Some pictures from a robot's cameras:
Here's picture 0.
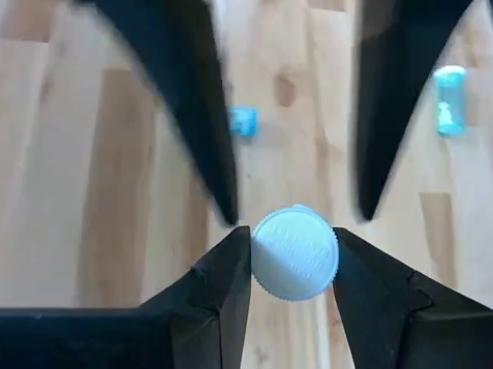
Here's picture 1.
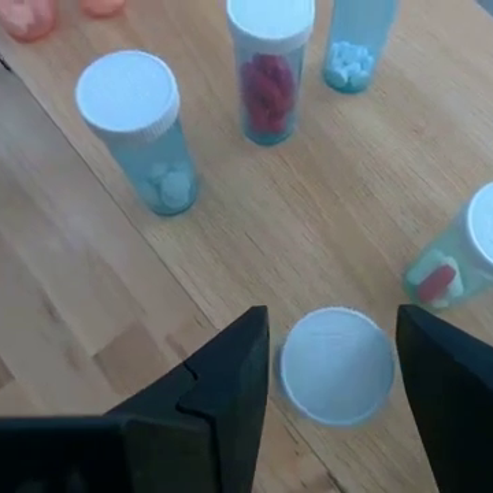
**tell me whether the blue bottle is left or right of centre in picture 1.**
right

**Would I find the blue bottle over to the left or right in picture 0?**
right

